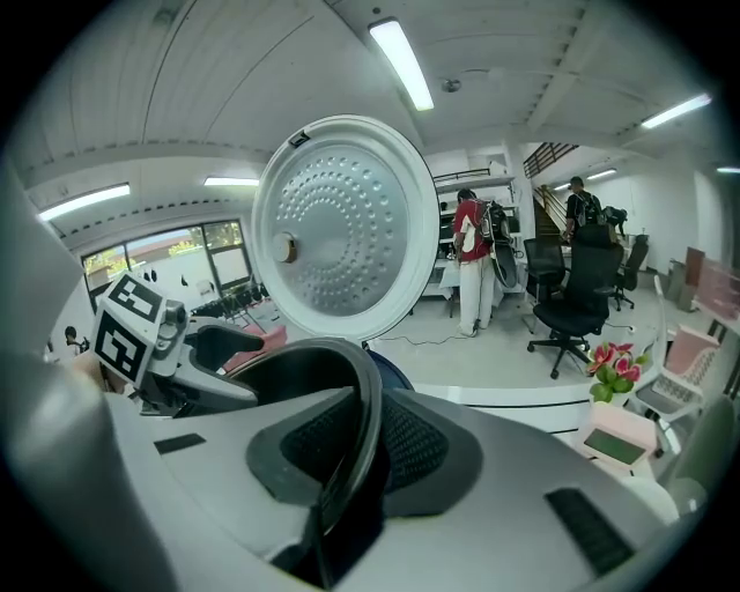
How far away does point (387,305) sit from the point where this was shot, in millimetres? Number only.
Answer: 182
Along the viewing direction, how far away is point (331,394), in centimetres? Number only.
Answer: 10
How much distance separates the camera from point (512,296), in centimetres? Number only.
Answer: 233
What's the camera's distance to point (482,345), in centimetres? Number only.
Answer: 160
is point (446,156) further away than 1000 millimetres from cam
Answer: yes
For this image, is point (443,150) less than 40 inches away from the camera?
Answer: no
